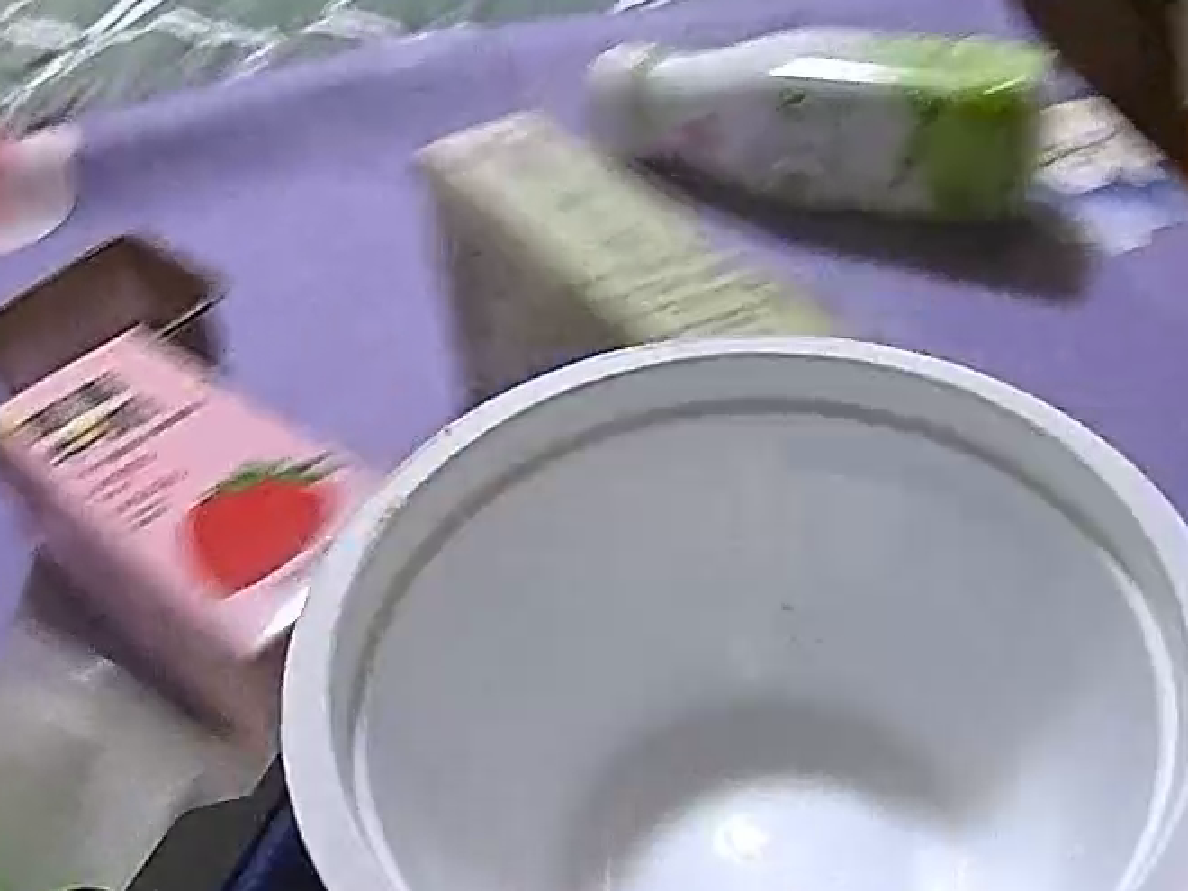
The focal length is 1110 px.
Where would you grab the white-and-green bottle at column 832, row 119, its right or left side, to pull it in toward the middle of the image?
left

Turning the image 90 degrees clockwise, in which half would the white-and-green bottle at column 832, row 119 land, top or bottom?
bottom

